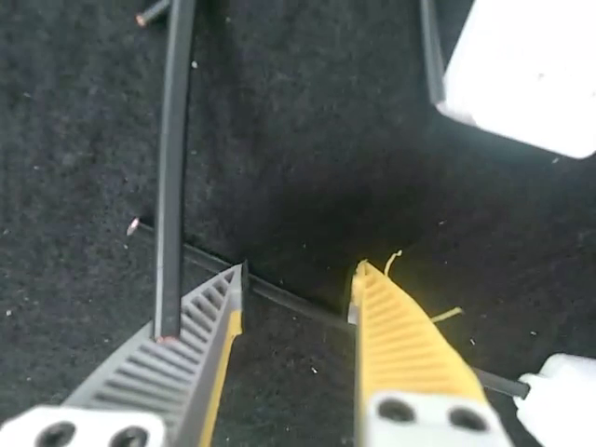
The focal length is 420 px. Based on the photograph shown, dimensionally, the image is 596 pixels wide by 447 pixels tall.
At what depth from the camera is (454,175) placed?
0.106 m

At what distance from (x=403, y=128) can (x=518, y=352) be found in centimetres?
8.6

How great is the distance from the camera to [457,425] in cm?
7.4

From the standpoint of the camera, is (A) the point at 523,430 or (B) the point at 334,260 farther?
(A) the point at 523,430

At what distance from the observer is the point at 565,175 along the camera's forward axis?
0.107 m

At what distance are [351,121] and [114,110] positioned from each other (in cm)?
5.4

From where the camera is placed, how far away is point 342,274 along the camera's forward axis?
119 mm

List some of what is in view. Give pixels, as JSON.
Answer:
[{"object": "thin black cord", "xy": [278, 296]}, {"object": "thicker cable", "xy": [171, 168]}]

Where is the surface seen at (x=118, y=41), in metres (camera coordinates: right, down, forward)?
(-0.035, -0.037, 0.089)

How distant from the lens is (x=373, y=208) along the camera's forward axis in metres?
0.109

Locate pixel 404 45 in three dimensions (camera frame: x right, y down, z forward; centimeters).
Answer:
(2.5, -3.7, 9.1)

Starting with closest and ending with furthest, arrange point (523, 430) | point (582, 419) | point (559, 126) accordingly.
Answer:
1. point (559, 126)
2. point (582, 419)
3. point (523, 430)

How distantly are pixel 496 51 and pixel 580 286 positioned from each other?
83 mm

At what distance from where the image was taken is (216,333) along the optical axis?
9.7 centimetres

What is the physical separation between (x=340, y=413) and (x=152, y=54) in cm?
12.4

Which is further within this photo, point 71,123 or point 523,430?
point 523,430

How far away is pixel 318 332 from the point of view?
0.420ft

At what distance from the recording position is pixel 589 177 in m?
0.107
